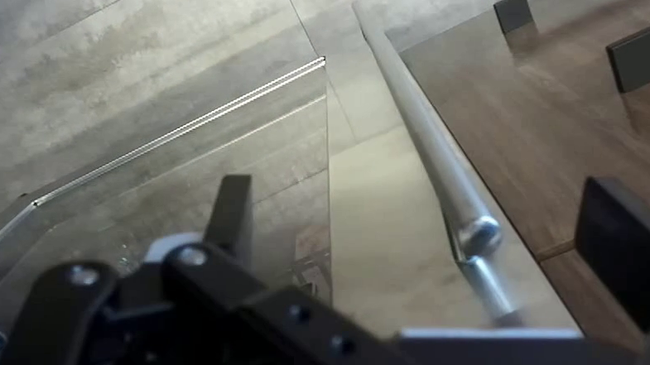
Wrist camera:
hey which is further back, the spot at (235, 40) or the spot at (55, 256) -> the spot at (235, 40)
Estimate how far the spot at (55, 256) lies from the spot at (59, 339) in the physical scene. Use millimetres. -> about 736 mm
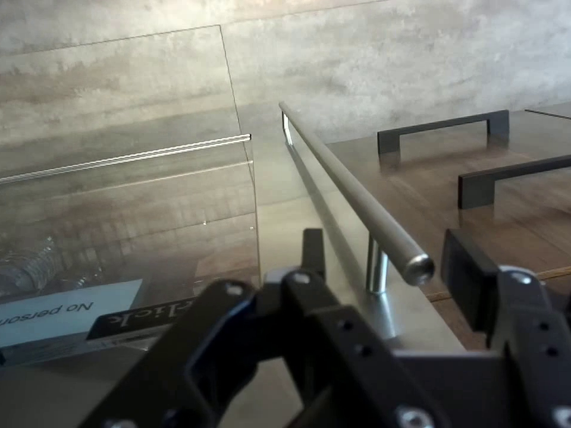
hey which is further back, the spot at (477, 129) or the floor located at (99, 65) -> the floor located at (99, 65)
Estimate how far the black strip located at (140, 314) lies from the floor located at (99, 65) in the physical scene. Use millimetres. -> about 731 mm
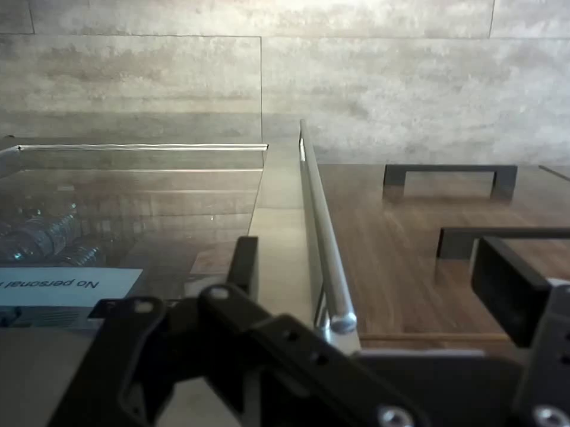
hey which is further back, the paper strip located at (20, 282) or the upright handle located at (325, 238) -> the paper strip
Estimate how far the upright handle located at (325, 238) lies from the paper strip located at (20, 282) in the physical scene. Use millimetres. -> about 256 mm
